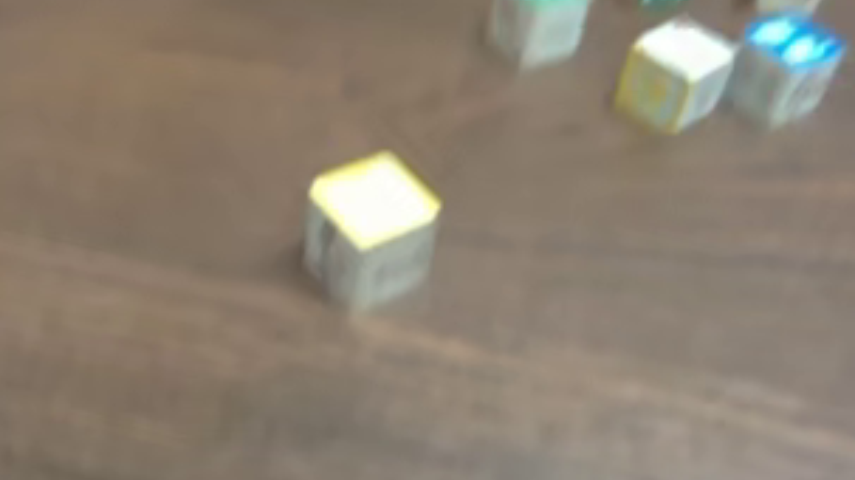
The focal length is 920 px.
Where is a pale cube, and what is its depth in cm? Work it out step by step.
Location: (684, 57)
Endpoints: (649, 126), (700, 25)
Size in the image = sqrt((700 - 649)**2 + (126 - 25)**2) = 113 px
Real size ~ 4.5 cm
Distance from the camera = focal length * real size / size in the image = 920 * 4.5 / 113 = 36.6 cm
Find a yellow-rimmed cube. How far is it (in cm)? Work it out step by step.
Location: (376, 207)
Endpoints: (372, 156), (372, 303)
Size in the image = 303 - 156 = 147 px
Real size ~ 4.5 cm
Distance from the camera = focal length * real size / size in the image = 920 * 4.5 / 147 = 28.2 cm
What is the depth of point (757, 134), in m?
0.374
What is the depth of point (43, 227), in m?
0.297
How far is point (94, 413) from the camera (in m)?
0.247
